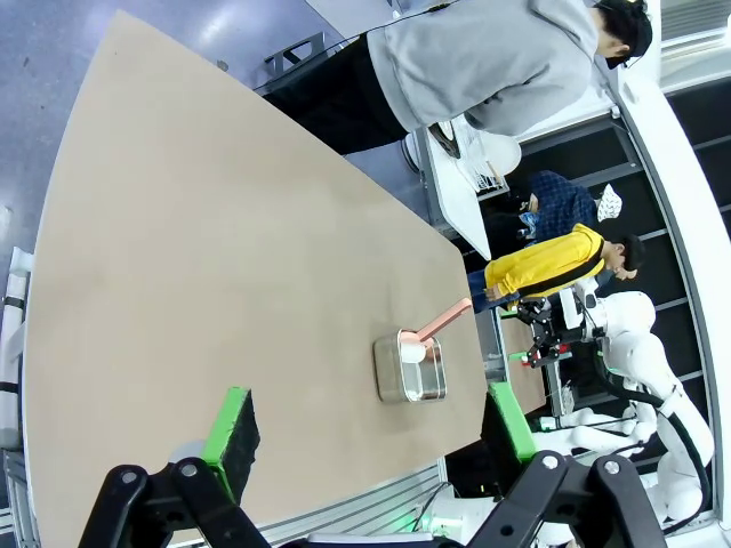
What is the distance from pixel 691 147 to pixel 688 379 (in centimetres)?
253.3

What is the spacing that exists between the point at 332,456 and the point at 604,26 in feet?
3.917

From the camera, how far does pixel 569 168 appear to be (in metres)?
4.522

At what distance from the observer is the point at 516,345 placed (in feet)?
7.470

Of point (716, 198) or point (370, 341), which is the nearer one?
point (370, 341)

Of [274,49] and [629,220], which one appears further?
[629,220]

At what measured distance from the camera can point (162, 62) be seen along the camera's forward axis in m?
0.432

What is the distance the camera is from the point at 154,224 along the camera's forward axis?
15.11 inches

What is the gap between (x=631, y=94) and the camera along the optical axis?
12.284 feet

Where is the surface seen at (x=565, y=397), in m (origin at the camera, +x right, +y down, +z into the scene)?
(1.475, 0.862, 2.717)

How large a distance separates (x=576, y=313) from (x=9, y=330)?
2.959 ft

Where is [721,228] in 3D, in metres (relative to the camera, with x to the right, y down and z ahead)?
(3.713, -0.535, 3.145)

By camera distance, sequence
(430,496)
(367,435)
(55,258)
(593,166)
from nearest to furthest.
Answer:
(55,258) → (367,435) → (430,496) → (593,166)

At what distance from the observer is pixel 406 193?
3222 millimetres

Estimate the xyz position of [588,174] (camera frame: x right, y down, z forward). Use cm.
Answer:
(268.7, -127.3, 437.1)

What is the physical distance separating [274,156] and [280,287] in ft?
0.671

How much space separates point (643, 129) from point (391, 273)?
4564 mm

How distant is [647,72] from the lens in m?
3.454

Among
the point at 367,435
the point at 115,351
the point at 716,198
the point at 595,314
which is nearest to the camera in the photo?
the point at 115,351

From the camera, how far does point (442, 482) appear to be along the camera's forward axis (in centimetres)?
109.6

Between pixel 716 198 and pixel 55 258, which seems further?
pixel 716 198

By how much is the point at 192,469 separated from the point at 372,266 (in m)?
0.677

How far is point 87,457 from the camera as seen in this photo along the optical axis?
25.9 centimetres
